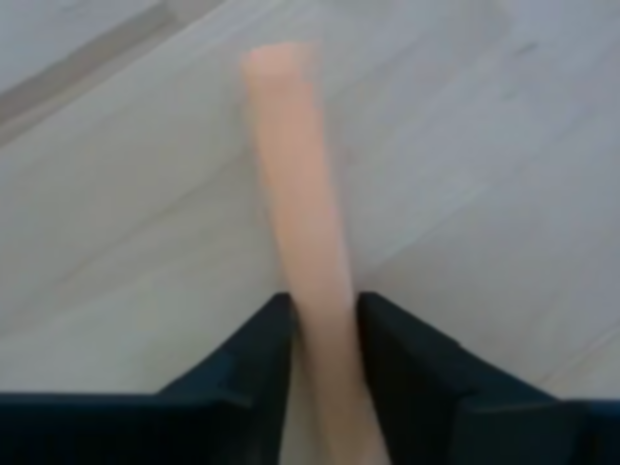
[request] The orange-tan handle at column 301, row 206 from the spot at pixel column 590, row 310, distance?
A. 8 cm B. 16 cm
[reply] A. 8 cm
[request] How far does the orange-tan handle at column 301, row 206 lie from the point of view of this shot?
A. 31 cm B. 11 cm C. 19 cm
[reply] B. 11 cm
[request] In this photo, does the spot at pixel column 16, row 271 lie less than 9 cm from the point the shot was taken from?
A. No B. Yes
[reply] A. No
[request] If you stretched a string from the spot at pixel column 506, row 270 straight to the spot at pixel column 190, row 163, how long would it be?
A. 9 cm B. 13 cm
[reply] A. 9 cm
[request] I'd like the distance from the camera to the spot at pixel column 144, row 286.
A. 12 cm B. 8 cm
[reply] A. 12 cm
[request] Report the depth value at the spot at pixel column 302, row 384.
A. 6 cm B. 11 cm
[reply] B. 11 cm
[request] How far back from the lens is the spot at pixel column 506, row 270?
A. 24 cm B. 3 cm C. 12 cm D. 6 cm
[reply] C. 12 cm
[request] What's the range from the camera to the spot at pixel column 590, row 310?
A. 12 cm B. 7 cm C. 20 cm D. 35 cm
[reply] A. 12 cm
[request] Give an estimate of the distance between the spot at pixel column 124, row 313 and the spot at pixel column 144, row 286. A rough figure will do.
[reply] 1 cm.
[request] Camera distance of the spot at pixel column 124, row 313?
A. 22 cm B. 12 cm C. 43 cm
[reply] B. 12 cm
